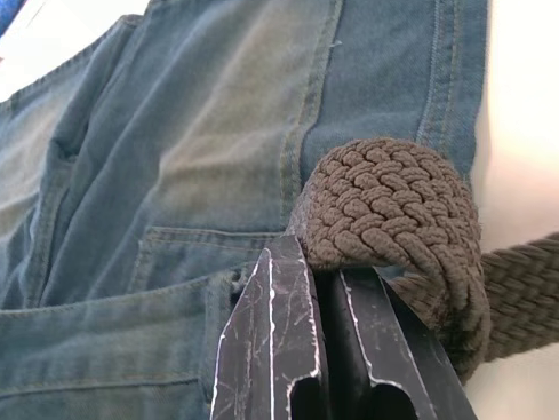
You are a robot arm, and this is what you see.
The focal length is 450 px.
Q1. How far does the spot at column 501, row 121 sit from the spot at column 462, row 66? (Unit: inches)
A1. 1.3 inches

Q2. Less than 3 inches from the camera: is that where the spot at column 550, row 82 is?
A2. nope

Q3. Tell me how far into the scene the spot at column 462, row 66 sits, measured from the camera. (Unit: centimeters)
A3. 18.8 centimeters

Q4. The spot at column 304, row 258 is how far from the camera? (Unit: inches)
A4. 3.1 inches

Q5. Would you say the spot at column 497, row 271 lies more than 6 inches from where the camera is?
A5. nope

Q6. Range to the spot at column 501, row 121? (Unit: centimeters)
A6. 17.1 centimeters

